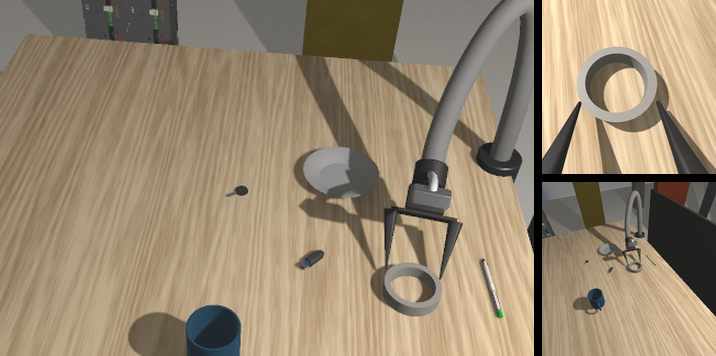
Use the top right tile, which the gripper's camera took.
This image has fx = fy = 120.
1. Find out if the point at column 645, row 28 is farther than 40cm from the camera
nope
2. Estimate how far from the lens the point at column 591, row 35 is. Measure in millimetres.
192mm
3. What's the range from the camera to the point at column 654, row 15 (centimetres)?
21.1cm
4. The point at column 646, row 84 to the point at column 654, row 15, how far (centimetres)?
13.1cm
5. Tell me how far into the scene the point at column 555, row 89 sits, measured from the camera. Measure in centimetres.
16.1cm
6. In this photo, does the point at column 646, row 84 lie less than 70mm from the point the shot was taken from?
nope
